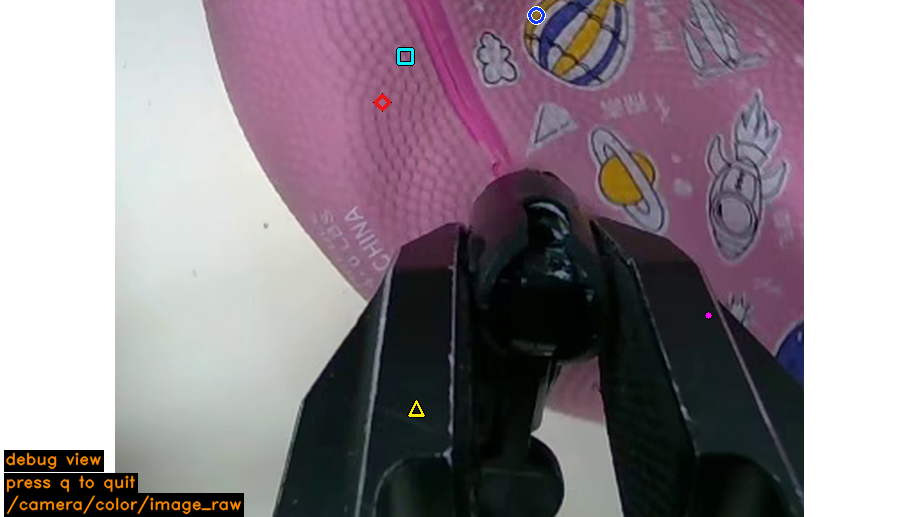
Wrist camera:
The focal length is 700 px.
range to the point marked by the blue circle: 11.5 centimetres.
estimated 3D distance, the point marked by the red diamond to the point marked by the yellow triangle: 6.0 centimetres.
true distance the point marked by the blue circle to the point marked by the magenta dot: 6.3 centimetres.
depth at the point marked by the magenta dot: 7.5 centimetres.
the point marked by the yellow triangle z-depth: 6.5 centimetres.
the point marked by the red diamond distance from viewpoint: 11.0 centimetres.
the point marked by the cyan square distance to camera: 11.0 centimetres.
